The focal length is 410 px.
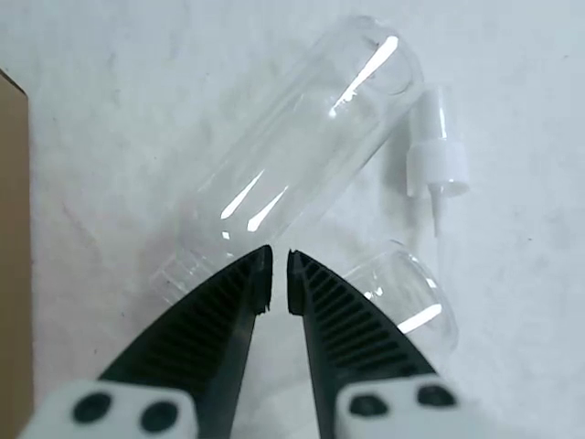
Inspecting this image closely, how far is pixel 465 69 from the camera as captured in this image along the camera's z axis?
7.44 inches

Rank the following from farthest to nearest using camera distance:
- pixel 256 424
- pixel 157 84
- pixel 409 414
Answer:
pixel 157 84 > pixel 256 424 > pixel 409 414

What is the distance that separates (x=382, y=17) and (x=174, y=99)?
0.336 feet

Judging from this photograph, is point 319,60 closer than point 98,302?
No

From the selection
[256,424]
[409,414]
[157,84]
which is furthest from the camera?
[157,84]

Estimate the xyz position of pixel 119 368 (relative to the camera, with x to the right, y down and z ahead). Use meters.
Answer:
(-0.038, 0.031, 0.086)

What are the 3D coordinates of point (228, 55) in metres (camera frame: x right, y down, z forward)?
(-0.032, -0.073, 0.183)

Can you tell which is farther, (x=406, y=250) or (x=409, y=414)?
(x=406, y=250)

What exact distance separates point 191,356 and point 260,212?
8.4cm

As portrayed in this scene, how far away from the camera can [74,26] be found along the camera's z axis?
18.0 cm

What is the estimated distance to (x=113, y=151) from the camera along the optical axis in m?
0.169

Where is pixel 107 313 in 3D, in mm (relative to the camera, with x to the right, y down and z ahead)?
(-73, 35, 154)

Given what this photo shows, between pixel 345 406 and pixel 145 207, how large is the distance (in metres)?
0.121

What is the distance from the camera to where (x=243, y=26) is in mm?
186

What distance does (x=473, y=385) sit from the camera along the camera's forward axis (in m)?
0.158

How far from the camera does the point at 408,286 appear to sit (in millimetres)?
166

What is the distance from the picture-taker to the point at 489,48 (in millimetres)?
192

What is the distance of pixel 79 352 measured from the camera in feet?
0.494

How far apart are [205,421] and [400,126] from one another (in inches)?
5.63

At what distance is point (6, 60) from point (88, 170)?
63mm

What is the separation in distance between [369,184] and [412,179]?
0.018 m

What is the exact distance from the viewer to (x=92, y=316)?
0.154 m

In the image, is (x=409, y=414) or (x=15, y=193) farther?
(x=15, y=193)
